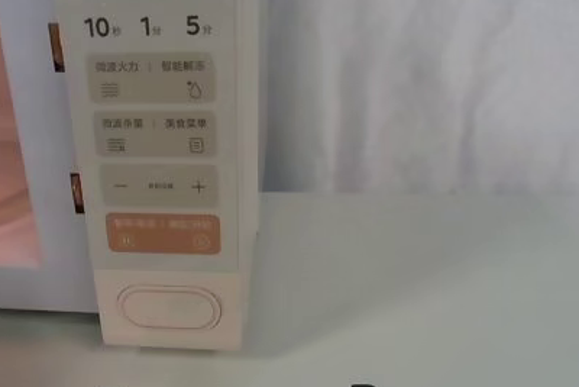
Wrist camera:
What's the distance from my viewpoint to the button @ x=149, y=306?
I'd say 31.2 centimetres.
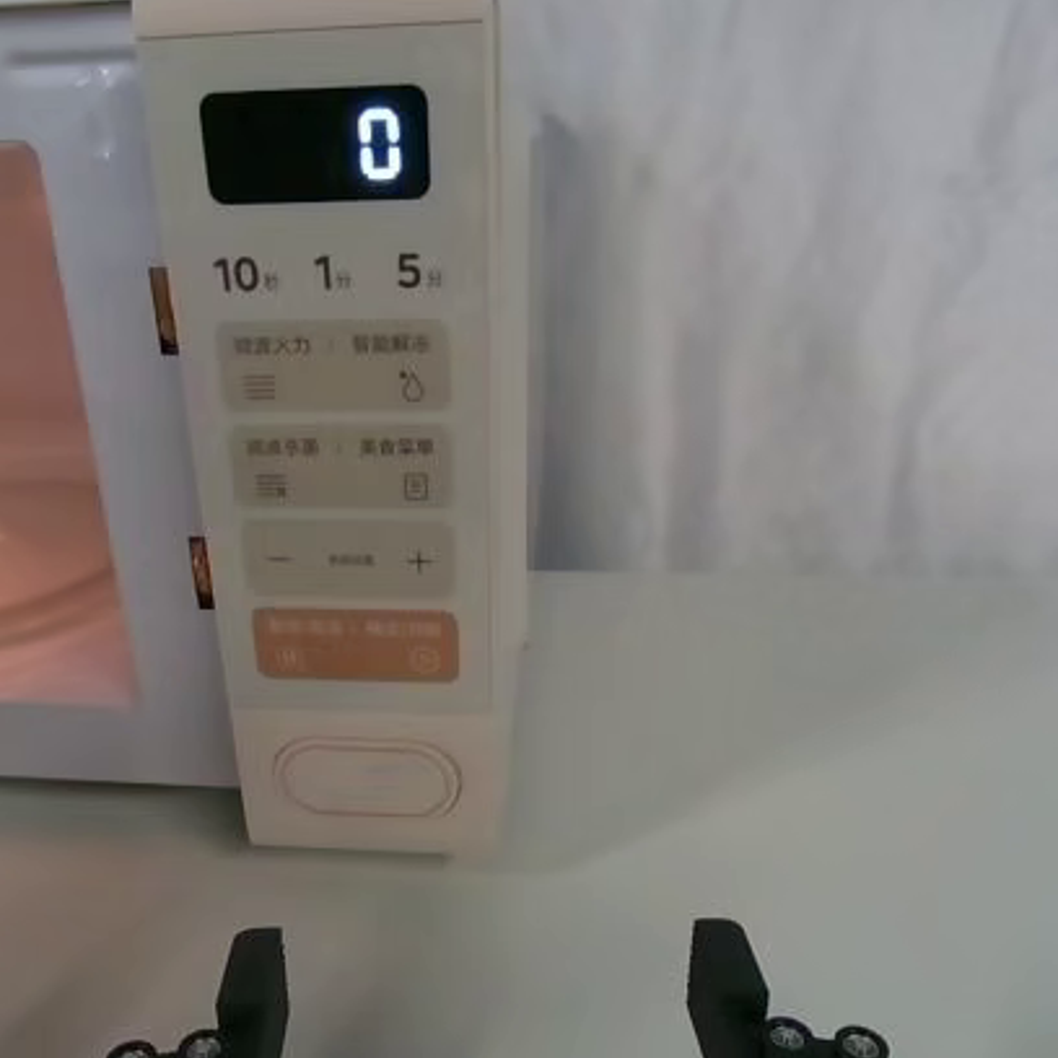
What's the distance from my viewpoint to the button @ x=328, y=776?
I'd say 31.1 centimetres.
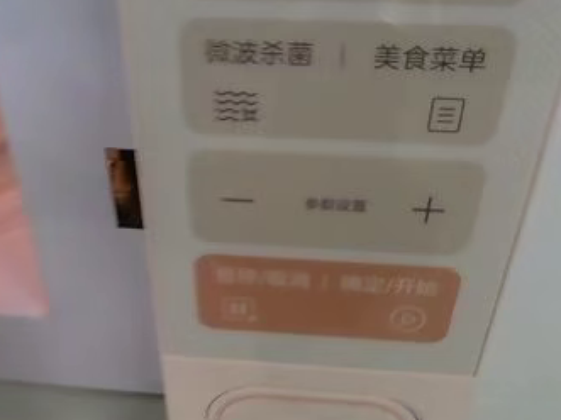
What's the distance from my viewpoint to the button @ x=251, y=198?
I'd say 13.8 centimetres.
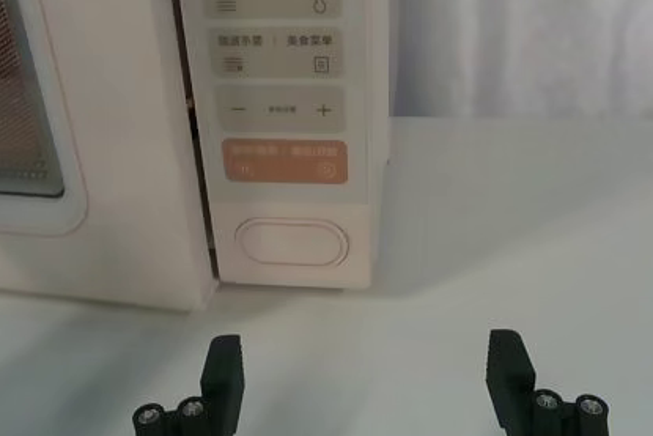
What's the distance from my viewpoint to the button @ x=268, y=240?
I'd say 31.0 centimetres.
